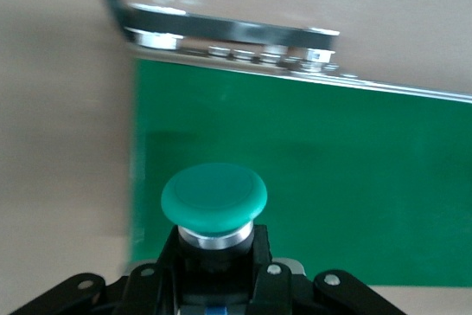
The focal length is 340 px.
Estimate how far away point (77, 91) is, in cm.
24.4
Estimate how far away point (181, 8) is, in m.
0.233
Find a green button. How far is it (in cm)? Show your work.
Position in the image: (210, 198)
Opposite edges: (162, 199), (266, 199)
Span in the image = 266 - 162 = 104 px
True span ≈ 4.0 cm
Distance from the camera = focal length * true span / span in the image = 340 * 4.0 / 104 = 13.1 cm
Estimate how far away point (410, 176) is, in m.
0.218
